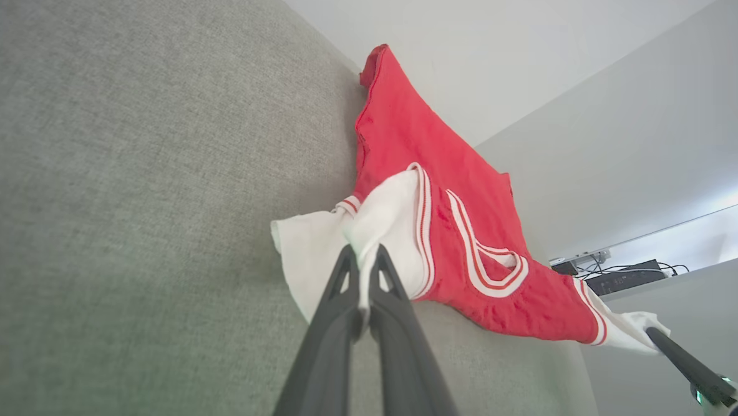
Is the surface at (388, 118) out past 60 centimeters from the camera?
nope

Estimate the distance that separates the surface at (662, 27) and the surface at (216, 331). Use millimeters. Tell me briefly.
The Euclidean distance from the surface at (662, 27) to the surface at (216, 331) measures 827 millimeters.

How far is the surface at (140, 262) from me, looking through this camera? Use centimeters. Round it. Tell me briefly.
The estimated depth of the surface at (140, 262) from the camera is 13 centimeters.

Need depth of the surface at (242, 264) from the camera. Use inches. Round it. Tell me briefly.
The camera sees the surface at (242, 264) at a depth of 7 inches.

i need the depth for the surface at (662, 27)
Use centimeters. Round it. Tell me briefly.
The surface at (662, 27) has a depth from the camera of 53 centimeters.

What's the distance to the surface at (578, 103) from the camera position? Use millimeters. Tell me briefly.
The distance from the camera to the surface at (578, 103) is 673 millimeters.

